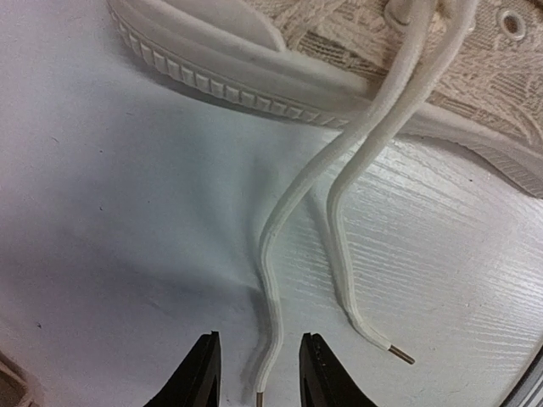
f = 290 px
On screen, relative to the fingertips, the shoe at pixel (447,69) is higher.
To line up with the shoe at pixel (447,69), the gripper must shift right.
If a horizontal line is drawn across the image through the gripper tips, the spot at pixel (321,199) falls above it.
